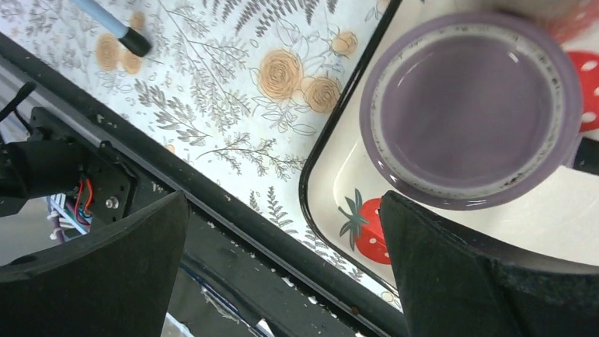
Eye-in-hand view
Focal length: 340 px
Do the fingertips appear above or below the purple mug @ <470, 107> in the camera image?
Below

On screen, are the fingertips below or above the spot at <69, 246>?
Above

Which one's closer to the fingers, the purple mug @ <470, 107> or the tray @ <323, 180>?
The purple mug

